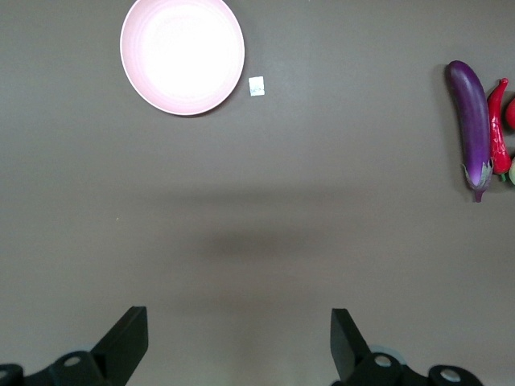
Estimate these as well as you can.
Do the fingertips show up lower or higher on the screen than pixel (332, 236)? lower
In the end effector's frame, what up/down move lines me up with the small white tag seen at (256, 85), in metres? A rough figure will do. 0.22 metres up
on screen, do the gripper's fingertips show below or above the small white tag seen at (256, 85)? below
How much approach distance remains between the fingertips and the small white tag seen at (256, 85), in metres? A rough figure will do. 0.39 metres
